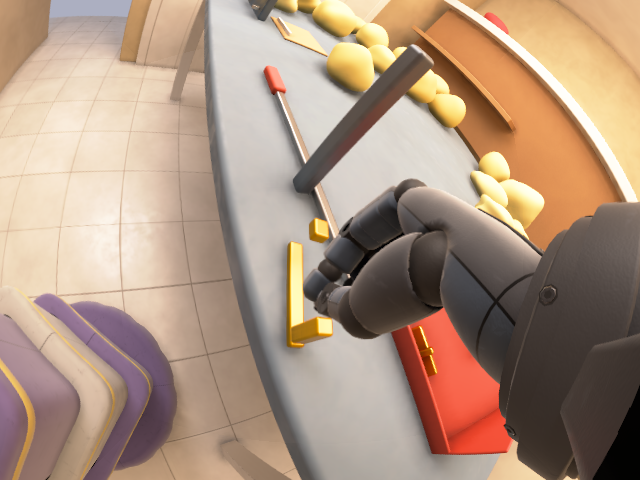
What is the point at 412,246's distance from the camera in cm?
7.6

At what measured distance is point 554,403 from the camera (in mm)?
22

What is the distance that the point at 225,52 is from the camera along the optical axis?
1.322 feet

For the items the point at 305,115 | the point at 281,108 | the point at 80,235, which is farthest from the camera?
the point at 80,235

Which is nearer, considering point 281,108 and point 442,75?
point 281,108

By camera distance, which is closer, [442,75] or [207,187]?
[207,187]

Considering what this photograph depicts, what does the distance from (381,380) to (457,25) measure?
2567 millimetres

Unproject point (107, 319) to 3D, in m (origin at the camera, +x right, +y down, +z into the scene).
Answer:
(-0.647, 0.242, 0.577)

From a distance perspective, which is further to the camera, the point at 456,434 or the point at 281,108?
the point at 281,108

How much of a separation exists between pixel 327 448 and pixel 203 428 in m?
0.862

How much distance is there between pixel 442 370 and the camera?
0.291 meters

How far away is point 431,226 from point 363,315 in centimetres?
3.8

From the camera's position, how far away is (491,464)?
28.5 cm

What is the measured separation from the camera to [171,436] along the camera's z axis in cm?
64.0

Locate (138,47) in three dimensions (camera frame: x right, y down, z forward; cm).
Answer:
(-133.6, -141.7, 119.8)

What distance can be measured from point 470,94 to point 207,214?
199.5 centimetres

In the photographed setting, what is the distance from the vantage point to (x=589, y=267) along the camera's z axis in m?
0.024

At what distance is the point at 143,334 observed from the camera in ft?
2.107

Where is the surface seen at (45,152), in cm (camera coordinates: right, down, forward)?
(-139.1, -44.3, 72.5)

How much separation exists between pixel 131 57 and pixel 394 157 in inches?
82.44

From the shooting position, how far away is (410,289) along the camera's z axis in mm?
70

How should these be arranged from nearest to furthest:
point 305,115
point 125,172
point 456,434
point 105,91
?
point 456,434 < point 305,115 < point 125,172 < point 105,91

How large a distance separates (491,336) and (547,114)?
2010 mm
